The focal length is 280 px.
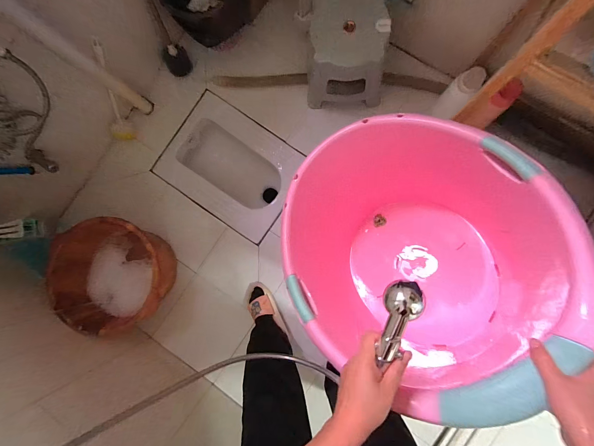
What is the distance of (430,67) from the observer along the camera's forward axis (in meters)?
1.06

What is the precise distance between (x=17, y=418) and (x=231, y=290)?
631 millimetres

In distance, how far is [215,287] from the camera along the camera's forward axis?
3.666ft

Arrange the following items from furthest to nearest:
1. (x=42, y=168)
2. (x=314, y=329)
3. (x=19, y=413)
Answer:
(x=42, y=168) → (x=19, y=413) → (x=314, y=329)

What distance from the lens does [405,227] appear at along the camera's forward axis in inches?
38.47

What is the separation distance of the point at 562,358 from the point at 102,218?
3.877 feet

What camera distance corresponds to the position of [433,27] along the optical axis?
972 millimetres

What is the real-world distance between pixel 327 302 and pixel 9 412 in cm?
86.1

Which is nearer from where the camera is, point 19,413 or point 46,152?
point 19,413

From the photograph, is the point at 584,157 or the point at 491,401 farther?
the point at 584,157

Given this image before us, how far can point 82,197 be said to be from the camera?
107.5cm

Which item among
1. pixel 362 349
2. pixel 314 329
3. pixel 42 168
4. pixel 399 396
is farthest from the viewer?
pixel 42 168

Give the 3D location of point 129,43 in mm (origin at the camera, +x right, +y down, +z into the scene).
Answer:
(-593, -635, 987)

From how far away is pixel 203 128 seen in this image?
1.17 meters

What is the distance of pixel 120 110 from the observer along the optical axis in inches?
41.55

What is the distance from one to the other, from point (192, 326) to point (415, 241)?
92.4 centimetres

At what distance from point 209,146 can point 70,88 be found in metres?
0.48

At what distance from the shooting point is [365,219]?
3.328 feet

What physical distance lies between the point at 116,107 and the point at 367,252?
42.45 inches

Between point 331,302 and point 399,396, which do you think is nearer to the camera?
point 399,396

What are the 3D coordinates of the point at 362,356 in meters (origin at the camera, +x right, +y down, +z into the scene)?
(0.084, 0.171, 0.358)

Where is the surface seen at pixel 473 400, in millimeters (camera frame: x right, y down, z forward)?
(250, 251, 394)

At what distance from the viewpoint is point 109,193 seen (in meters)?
1.12
